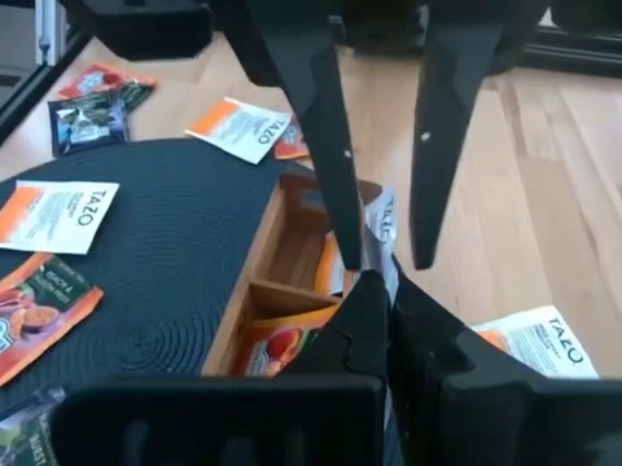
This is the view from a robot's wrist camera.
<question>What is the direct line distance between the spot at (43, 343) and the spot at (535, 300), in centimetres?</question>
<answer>About 33.8 cm</answer>
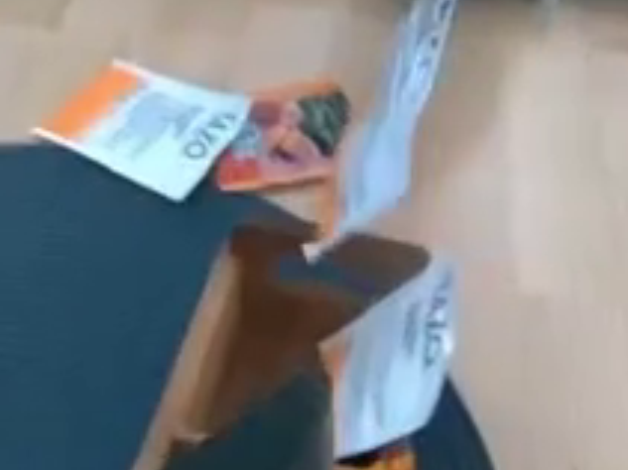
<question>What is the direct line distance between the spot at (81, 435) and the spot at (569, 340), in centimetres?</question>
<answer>About 19.7 cm</answer>
